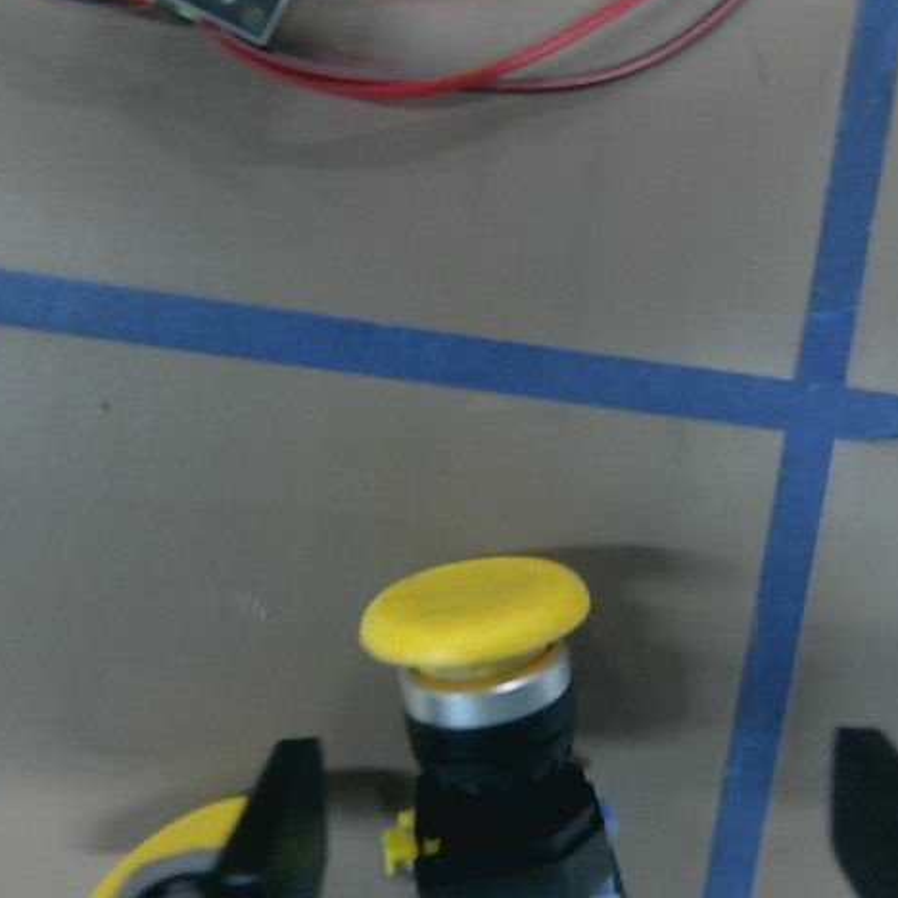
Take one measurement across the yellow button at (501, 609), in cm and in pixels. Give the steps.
True size ≈ 3.7 cm
Edges: (362, 636), (588, 593)
Apparent size = sqrt((588 - 362)^2 + (636 - 593)^2) = 230 px
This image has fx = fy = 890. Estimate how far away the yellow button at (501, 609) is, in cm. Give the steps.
Depth = focal length * true size / apparent size = 890 * 3.7 / 230 = 14.3 cm
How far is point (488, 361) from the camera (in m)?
0.163
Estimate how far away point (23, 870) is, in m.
0.165
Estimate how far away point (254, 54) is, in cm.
15.4
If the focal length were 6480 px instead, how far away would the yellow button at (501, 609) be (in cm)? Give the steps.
Depth = focal length * true size / apparent size = 6480 * 3.7 / 230 = 104.2 cm
